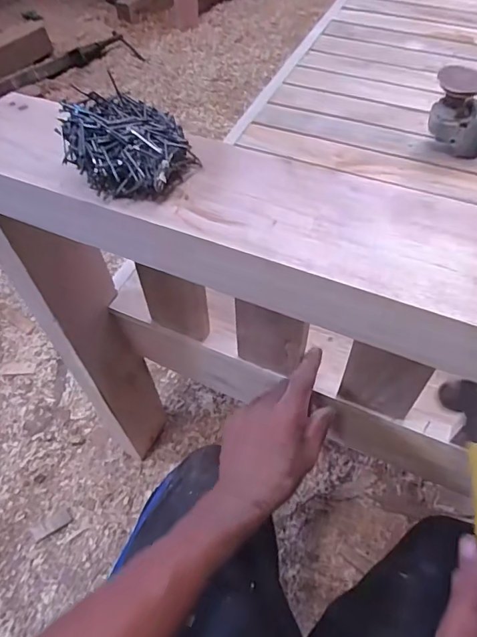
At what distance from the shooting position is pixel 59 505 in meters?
0.83

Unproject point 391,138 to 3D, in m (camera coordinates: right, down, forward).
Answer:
(0.267, -0.314, 0.818)

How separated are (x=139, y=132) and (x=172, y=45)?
179.2 cm

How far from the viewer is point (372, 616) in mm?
473

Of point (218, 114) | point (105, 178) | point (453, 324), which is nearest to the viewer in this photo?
point (453, 324)

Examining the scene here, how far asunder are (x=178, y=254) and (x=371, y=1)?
117.8 cm

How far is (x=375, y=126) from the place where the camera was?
843 millimetres

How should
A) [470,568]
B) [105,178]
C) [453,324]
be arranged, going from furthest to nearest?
[470,568] > [105,178] > [453,324]

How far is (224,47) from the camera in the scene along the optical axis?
1.85 m

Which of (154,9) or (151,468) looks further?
(154,9)

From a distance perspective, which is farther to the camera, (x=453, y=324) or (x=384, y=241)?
(x=384, y=241)

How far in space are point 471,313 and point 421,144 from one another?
65.5 cm

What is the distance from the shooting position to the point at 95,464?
0.87m

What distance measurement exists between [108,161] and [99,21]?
2097 mm

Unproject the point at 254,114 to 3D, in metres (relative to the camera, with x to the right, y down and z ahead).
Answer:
(0.030, -0.389, 0.895)

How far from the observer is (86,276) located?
55.0 centimetres

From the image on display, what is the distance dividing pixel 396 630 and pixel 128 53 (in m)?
1.92

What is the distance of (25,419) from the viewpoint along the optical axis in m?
0.93

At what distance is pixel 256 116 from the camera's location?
2.925 feet

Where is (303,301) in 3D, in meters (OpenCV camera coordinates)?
(0.039, -0.010, 0.283)

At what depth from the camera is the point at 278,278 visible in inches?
11.03

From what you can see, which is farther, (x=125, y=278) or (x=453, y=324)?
(x=125, y=278)

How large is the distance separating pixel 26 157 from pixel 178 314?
239 mm
